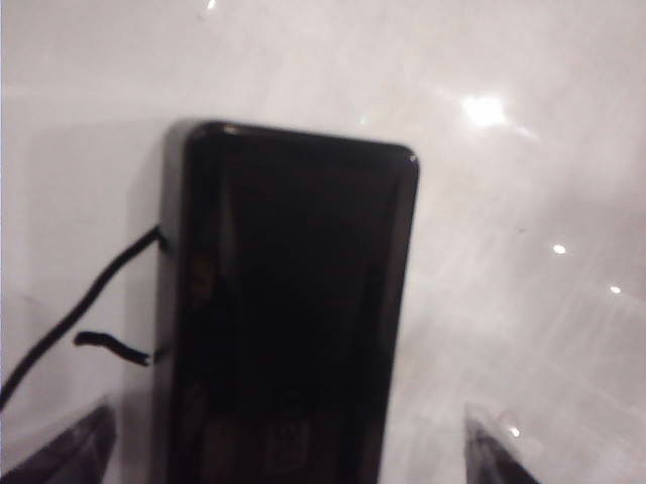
Distance of the black magnetic whiteboard eraser @ (287, 307) from the gripper fingertips in inches?
~1.0 in
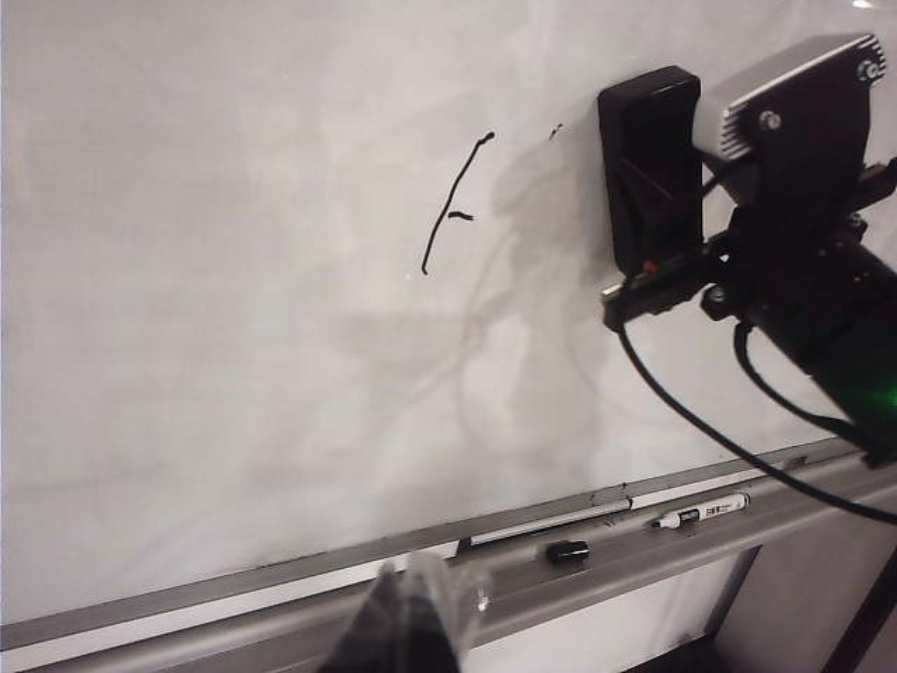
Distance of the metal rail from the gripper fingertips in inches?
~14.4 in
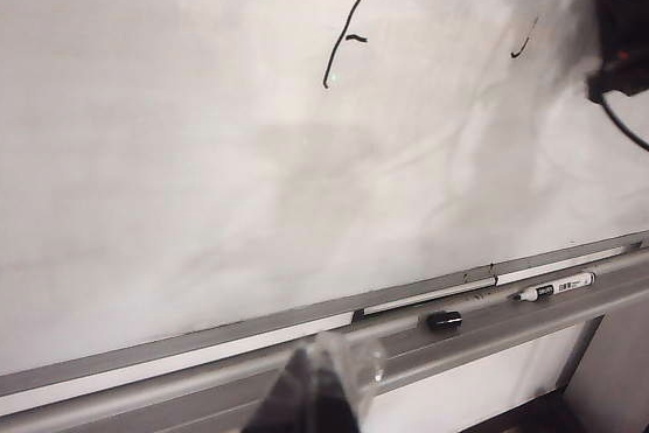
Distance of the whiteboard @ (188, 165) from the gripper fingertips in inches?
~10.3 in
